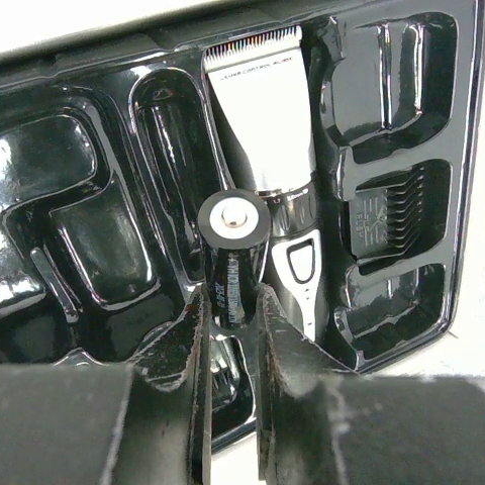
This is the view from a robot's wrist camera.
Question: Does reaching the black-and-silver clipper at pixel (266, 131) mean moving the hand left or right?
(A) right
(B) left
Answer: A

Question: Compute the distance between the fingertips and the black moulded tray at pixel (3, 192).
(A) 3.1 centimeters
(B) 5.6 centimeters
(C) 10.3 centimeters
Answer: C

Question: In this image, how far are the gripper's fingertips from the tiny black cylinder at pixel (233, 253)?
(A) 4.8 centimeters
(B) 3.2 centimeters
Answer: A

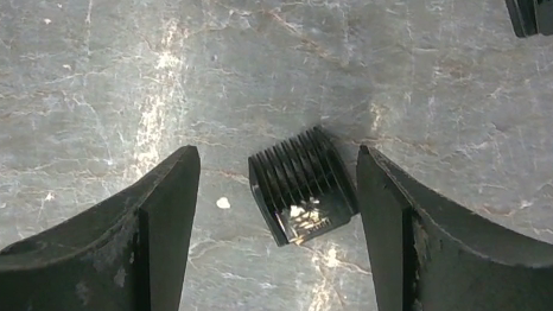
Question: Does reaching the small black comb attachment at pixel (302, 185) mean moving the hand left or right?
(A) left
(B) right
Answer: B

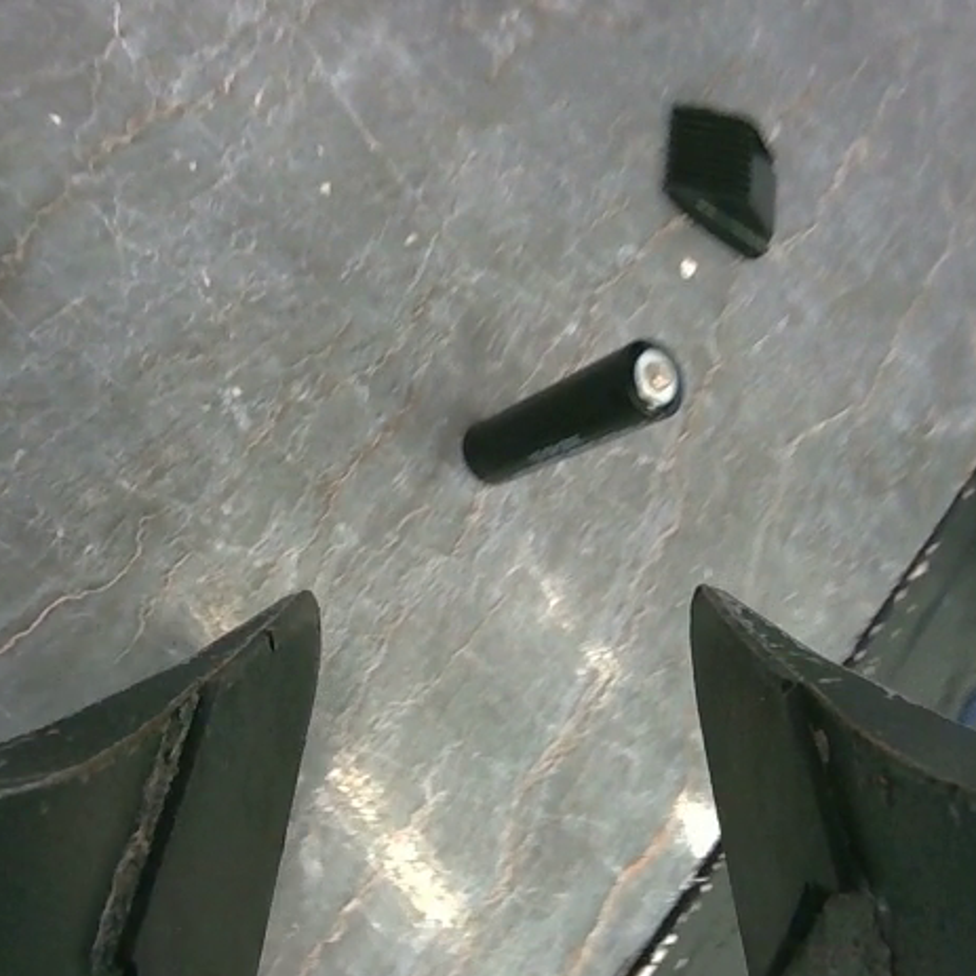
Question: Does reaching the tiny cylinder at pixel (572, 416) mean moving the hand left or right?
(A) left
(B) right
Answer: B

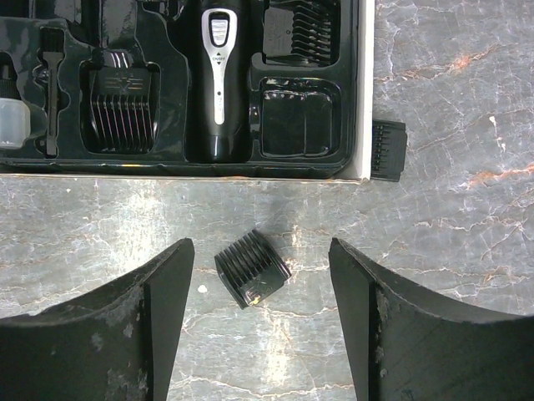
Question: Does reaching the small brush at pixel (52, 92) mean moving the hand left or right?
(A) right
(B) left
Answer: B

